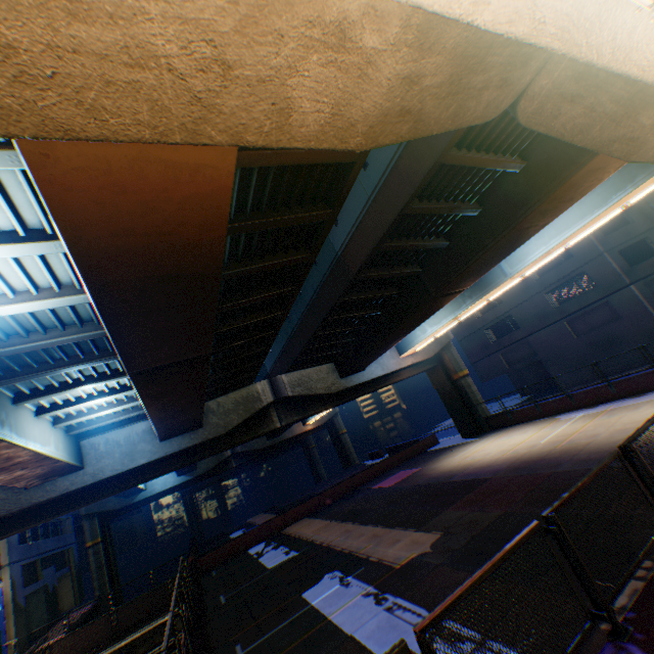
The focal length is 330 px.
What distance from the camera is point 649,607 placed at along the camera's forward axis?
384cm

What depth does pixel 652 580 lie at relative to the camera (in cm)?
418

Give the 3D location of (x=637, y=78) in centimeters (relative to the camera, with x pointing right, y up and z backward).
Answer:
(331, 266, -349)

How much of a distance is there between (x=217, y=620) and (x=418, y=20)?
56.1ft

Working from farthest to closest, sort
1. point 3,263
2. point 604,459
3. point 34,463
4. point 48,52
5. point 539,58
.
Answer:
point 34,463 > point 3,263 > point 604,459 > point 539,58 > point 48,52

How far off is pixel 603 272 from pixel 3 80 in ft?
110

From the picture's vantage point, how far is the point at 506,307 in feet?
109

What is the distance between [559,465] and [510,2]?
14445 millimetres

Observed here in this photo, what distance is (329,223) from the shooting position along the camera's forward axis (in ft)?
28.5

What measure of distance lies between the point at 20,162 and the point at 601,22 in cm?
648

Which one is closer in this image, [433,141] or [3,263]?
[3,263]

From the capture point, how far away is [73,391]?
427 inches

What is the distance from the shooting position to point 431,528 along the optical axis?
1166cm

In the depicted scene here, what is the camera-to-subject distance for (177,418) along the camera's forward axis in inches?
569

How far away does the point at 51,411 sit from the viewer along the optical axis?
11.6 meters

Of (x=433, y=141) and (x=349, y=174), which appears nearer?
(x=349, y=174)

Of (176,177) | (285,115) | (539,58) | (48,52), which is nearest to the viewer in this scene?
(48,52)

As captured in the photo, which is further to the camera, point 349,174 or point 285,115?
point 349,174

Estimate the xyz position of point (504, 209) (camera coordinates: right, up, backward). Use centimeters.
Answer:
(563, 371, -1038)

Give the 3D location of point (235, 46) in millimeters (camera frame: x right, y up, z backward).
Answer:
(-651, 1997, -2328)

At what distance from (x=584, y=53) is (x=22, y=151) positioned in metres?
5.21

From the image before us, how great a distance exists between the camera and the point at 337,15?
2414mm

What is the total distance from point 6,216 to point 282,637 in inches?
455
